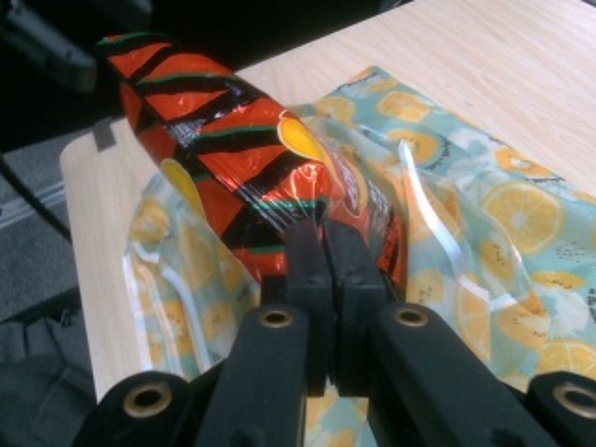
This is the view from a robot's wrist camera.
Prompt: Calculate the distance from the surface at [310, 177] to the surface at [328, 269]. Answer in cm. Roughly is fine. Answer in JSON.
Response: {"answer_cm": 5}

Prompt: Please tell me the depth of the surface at [449, 429] as seen from the camera. Answer in cm. Roughly is fine. Answer in JSON.
Response: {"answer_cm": 5}

Prompt: Is the surface at [25, 177] located more distant from the camera compared to the surface at [328, 269]? Answer in JSON.
Response: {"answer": true}

Prompt: Tell me: the surface at [310, 177] or the surface at [578, 226], which is nearer the camera? Answer in JSON.
Response: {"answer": "surface at [310, 177]"}

Prompt: Need the camera-distance difference: the surface at [505, 140] minus the surface at [395, 403]. Answer in cm. Roughly is fine. Answer in JSON.
Response: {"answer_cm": 30}

